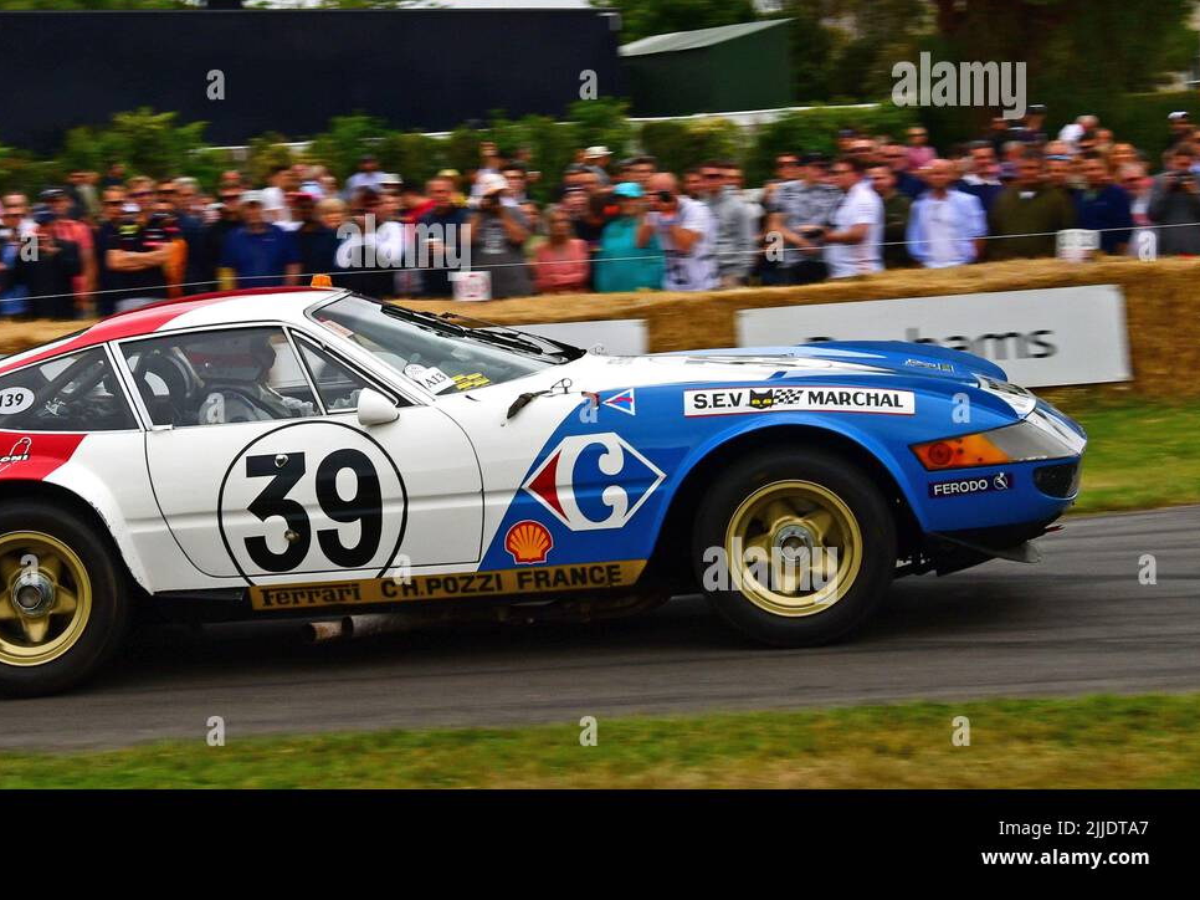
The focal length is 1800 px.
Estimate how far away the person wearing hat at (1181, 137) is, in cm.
1189.1
